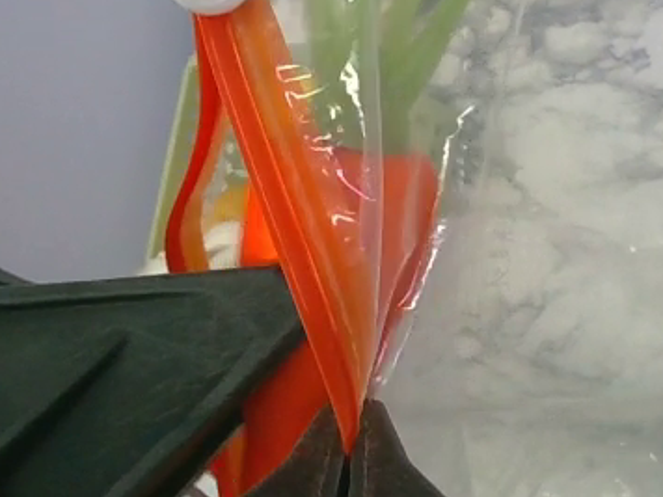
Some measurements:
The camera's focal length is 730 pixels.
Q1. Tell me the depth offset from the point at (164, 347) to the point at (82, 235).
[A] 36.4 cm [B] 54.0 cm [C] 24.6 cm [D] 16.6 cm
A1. B

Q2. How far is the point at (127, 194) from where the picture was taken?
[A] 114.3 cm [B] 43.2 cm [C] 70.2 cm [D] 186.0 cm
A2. C

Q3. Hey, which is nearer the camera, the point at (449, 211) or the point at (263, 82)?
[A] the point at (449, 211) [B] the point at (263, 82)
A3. B

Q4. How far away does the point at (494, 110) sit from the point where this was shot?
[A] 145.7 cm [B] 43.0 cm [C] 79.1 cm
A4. B

